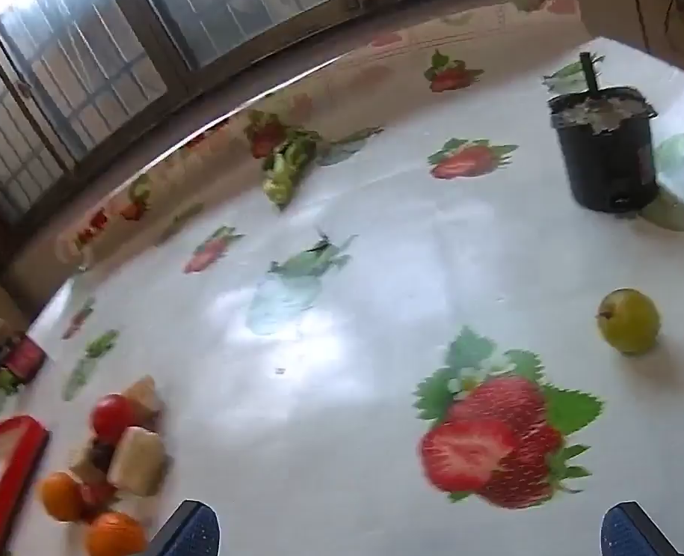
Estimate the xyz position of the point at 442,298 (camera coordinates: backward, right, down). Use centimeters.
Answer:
(-24.4, 5.4, 1.1)

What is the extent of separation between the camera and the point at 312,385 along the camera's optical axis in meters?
0.24

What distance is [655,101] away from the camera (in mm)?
266

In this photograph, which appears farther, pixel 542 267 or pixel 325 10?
pixel 325 10

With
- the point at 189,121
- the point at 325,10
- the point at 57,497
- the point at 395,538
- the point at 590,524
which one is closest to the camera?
the point at 590,524

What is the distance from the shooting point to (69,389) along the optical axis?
0.42m

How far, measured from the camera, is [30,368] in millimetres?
526

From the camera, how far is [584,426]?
0.15m

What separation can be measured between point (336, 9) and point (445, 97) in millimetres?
964

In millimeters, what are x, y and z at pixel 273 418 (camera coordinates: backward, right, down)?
(-237, -38, 74)

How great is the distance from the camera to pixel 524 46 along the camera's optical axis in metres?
0.55

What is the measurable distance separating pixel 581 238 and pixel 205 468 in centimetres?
24.5

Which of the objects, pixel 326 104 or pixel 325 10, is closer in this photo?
pixel 326 104

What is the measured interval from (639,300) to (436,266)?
0.421 ft

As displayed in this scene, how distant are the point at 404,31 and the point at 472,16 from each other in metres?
0.09

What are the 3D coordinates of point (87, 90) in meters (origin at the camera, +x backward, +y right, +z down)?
(-1.599, -1.065, -0.826)

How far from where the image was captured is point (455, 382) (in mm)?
197

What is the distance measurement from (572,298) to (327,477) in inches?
5.63

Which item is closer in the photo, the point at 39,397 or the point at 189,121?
the point at 39,397

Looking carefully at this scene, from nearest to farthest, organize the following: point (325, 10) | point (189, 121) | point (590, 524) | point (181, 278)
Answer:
point (590, 524)
point (181, 278)
point (325, 10)
point (189, 121)

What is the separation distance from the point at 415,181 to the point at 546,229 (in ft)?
0.46

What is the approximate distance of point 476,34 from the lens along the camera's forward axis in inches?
21.67

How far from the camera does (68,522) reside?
26.2cm
